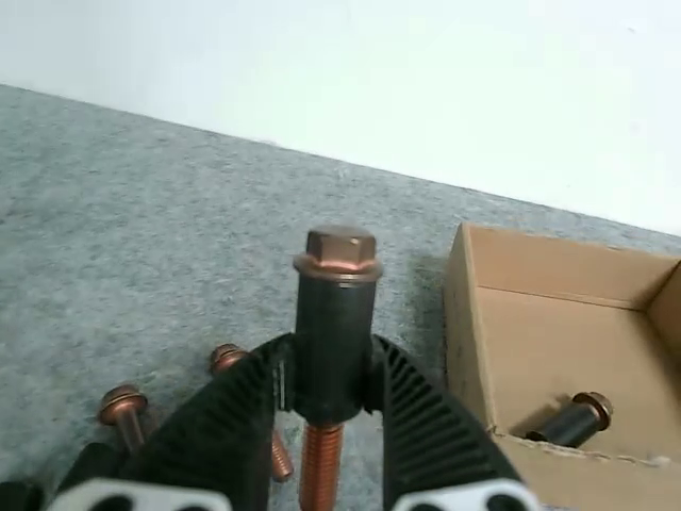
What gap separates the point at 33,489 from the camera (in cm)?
18.6

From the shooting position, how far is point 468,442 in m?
0.086

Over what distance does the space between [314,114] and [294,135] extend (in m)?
0.032

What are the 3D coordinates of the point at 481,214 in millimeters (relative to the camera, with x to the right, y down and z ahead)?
(114, -37, 424)

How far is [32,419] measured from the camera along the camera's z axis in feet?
0.720

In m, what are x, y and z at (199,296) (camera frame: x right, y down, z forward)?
(-0.095, 0.025, 0.297)

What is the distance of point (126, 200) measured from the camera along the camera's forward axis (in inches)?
14.65

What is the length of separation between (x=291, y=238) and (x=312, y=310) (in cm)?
25.7

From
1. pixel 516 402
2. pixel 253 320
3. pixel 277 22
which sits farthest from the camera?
pixel 277 22

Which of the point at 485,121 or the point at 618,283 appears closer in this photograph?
the point at 618,283

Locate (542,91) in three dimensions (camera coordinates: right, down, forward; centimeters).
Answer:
(15.8, -13.8, 40.2)

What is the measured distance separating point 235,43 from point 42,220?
22.6 cm

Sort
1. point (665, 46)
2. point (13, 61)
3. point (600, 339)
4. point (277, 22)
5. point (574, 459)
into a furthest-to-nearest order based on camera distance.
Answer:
point (13, 61) → point (277, 22) → point (665, 46) → point (600, 339) → point (574, 459)

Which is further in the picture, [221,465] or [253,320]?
[253,320]

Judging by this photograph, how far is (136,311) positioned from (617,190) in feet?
1.330

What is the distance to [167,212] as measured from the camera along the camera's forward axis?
36.5 cm

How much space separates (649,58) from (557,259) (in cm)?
19.3

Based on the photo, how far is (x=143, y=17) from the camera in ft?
1.460

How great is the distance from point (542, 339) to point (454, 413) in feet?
0.762

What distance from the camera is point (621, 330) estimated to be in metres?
0.318

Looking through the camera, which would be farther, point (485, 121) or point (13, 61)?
point (13, 61)

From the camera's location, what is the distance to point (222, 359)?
9.59 inches

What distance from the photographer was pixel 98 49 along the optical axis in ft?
1.552
